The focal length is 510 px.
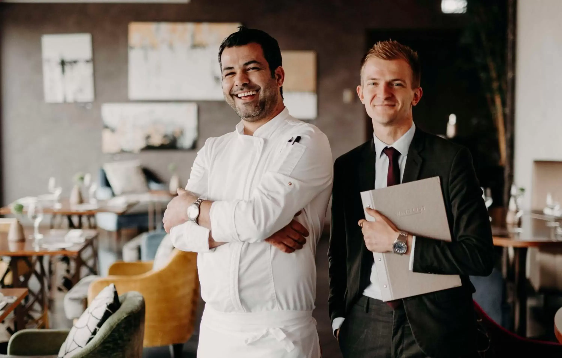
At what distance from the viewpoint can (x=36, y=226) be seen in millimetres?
4055

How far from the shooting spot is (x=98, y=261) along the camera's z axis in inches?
232

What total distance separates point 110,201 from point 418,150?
5.24m

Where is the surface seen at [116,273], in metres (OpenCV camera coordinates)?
(-1.19, 0.69, 3.68)

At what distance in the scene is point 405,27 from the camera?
7805 millimetres

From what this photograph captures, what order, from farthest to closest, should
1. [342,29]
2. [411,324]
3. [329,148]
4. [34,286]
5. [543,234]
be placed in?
1. [342,29]
2. [34,286]
3. [543,234]
4. [329,148]
5. [411,324]

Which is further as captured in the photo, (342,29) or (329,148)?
(342,29)

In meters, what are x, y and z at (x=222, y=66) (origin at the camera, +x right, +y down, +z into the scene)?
(-0.19, -0.37, 1.66)

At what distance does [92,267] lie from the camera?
17.8 ft

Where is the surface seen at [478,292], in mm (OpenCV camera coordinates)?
(1095, 627, 2811)

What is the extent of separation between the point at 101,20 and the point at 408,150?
7.46 metres

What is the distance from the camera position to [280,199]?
1.48m

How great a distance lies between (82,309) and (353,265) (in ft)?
8.21

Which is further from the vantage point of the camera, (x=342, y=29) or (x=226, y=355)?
(x=342, y=29)

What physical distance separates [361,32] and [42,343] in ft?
21.7

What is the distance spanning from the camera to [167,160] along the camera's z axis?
7.99 m

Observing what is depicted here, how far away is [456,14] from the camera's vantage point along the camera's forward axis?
25.5ft

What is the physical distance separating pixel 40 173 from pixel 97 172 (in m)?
0.88

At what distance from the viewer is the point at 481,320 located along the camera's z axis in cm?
218

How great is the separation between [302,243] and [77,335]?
122 cm

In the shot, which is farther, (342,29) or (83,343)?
(342,29)

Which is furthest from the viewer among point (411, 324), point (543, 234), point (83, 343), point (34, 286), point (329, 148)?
point (34, 286)

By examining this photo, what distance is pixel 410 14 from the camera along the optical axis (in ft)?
25.5
